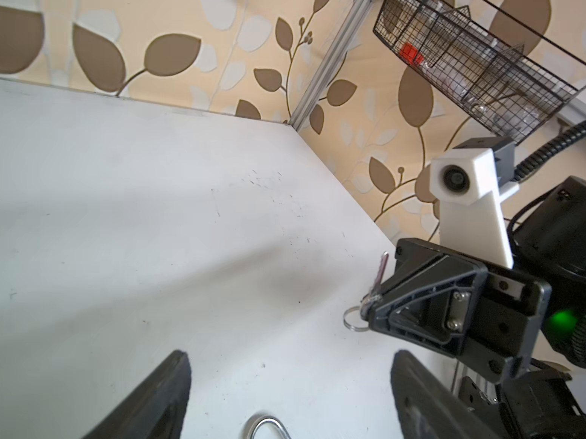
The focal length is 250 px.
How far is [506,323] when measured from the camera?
163 millimetres

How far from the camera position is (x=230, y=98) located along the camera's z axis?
63.5 cm

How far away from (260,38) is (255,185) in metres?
0.328

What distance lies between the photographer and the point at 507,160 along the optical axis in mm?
170

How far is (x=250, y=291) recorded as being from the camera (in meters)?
0.339

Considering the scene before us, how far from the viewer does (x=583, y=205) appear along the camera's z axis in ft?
0.619

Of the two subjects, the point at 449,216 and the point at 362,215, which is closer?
the point at 449,216

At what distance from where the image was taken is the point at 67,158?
31.9 centimetres

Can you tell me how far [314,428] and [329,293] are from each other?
0.179m

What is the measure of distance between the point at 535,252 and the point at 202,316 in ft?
1.060

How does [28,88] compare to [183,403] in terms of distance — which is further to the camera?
[28,88]

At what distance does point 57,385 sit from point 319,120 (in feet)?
2.628

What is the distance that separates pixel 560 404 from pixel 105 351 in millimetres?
494

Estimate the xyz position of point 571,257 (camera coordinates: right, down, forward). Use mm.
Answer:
(214, 27, 193)

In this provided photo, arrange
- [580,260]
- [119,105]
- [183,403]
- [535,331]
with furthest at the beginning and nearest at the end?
[119,105] → [580,260] → [535,331] → [183,403]

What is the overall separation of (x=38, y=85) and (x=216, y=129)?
280mm

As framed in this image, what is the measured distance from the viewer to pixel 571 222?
0.193m

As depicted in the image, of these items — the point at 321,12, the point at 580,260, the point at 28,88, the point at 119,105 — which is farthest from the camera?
the point at 321,12

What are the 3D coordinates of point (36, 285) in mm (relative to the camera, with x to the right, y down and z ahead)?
(-230, 56, 224)

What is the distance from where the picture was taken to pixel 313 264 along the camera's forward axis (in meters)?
0.442

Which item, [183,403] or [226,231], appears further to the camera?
[226,231]

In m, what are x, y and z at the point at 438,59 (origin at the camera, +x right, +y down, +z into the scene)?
(0.306, -0.315, 0.535)

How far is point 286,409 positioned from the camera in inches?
10.57
